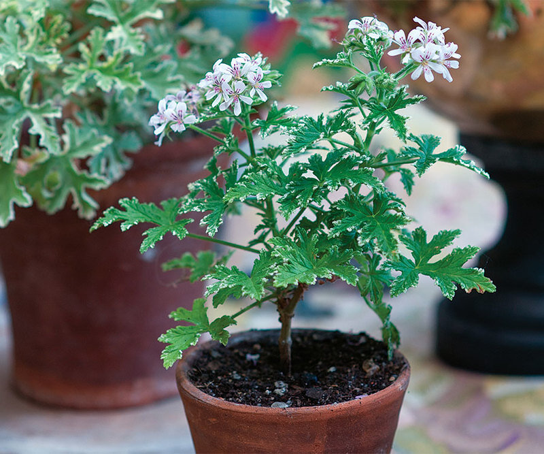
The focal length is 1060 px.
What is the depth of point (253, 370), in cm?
65.2
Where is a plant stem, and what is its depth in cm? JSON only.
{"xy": [286, 327], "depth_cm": 65.2}
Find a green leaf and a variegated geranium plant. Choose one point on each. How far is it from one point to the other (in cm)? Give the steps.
Green leaf: at (440, 267), depth ≈ 58.4 cm
Variegated geranium plant: at (308, 186), depth ≈ 57.6 cm
Gap across the image ≈ 8.5 cm
Depth gap = 58.4 - 57.6 = 0.8 cm
Distance = √(gap across the image² + depth gap²) = √(8.5² + 0.8²) = 8.5 cm
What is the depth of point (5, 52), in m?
0.747
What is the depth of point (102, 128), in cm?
85.4
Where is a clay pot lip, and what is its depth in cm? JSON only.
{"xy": [290, 410], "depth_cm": 57.8}
